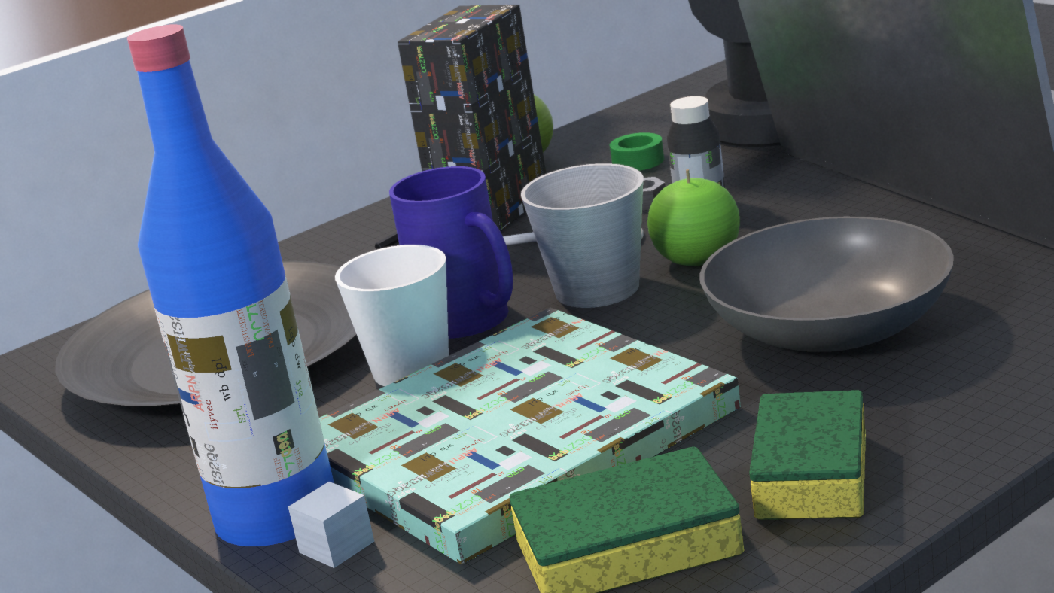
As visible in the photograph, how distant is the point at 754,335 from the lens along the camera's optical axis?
104.7 centimetres

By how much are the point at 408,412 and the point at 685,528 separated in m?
0.244

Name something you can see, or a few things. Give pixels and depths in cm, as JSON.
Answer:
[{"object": "bowl", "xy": [827, 281], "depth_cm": 114.2}, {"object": "box", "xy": [476, 101], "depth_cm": 130.0}]

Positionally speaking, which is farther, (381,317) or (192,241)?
(381,317)

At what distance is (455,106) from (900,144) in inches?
13.86

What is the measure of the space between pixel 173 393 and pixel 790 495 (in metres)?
0.480

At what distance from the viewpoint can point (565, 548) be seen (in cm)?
84.1

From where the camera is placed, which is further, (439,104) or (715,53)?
(715,53)

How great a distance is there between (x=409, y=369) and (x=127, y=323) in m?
0.276

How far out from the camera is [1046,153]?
110.2 cm

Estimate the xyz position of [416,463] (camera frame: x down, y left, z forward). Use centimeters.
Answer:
(10.0, 6.6, 96.7)

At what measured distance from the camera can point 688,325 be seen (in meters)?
1.133

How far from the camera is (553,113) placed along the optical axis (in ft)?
6.304

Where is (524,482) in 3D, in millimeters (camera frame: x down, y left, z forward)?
(107, 2, 927)

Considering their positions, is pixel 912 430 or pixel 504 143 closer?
pixel 912 430

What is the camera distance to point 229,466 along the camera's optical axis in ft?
3.051

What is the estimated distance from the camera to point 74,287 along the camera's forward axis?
1590mm

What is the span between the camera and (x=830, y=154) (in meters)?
1.349
